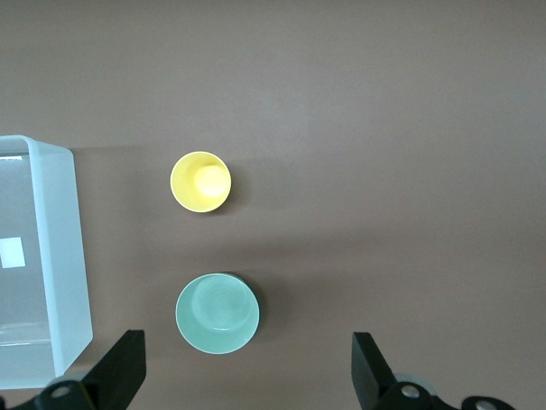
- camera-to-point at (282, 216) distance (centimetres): 52.7
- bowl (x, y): (218, 314)
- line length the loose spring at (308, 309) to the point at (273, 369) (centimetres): Can't see any loose spring
